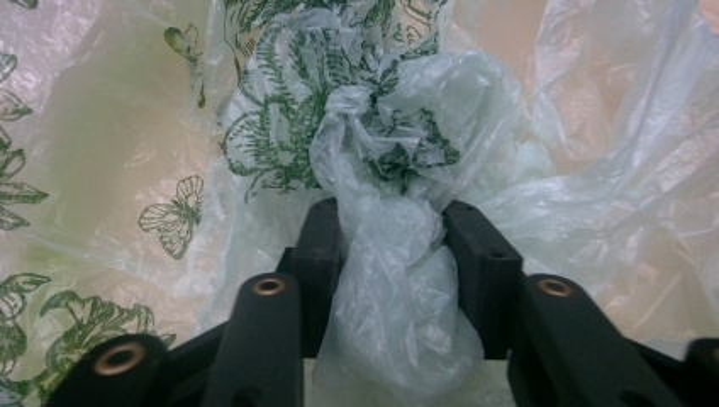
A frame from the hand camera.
The distance from the camera to the point at (402, 273) comes out to 8.5 centimeters.
The distance from the camera to the point at (599, 26) comes out to 17.1 centimeters.
The distance from the camera to the point at (662, 200) comes out to 12.3 centimeters.
The distance from the camera to the point at (370, 236) comes out to 8.9 centimeters.
The distance from the camera to the point at (401, 209) comes out to 9.4 centimeters.
